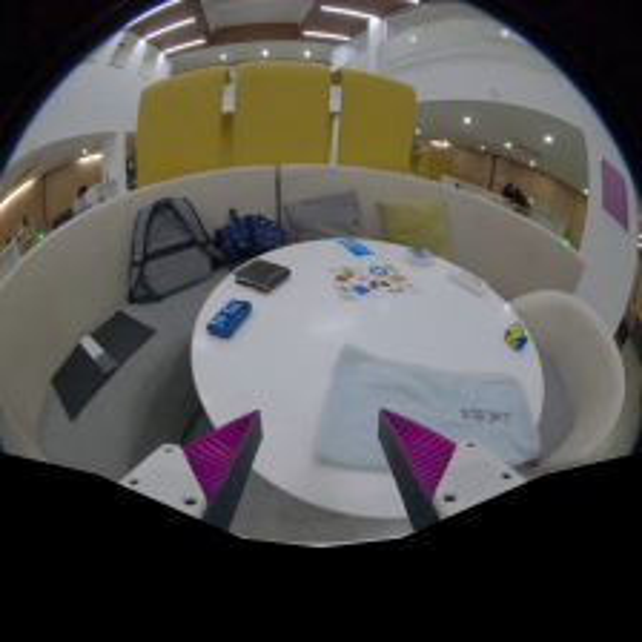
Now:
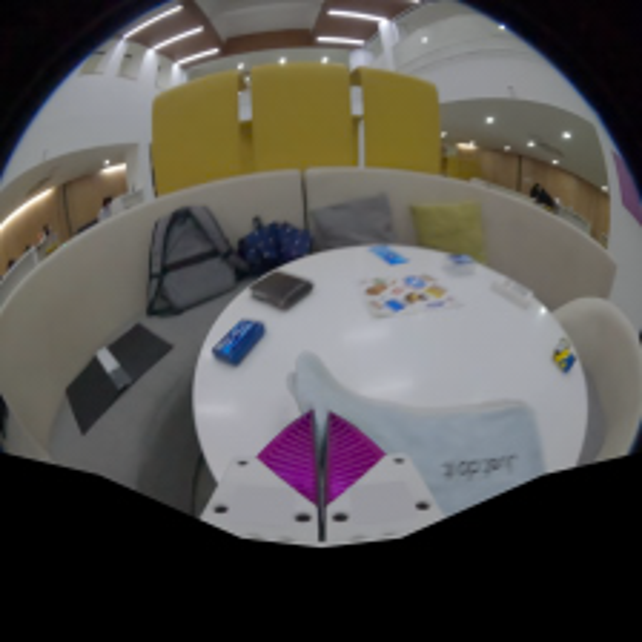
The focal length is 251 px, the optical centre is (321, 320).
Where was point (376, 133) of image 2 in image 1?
[351, 132]
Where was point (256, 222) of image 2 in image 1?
[232, 214]
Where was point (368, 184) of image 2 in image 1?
[339, 181]
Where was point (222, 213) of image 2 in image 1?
[200, 204]
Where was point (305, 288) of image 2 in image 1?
[283, 273]
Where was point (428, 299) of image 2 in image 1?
[390, 285]
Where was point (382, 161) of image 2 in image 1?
[354, 159]
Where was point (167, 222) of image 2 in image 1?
[149, 211]
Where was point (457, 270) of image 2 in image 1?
[417, 262]
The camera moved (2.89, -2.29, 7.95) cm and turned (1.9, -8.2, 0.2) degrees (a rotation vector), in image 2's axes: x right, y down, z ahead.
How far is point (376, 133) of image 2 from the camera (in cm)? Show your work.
In image 1: (351, 132)
Lens distortion: too large to triangulate
Estimated depth ≈ 114.4 cm
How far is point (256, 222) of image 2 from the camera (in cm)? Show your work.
In image 1: (232, 214)
Lens distortion: too large to triangulate
Estimated depth ≈ 117.6 cm
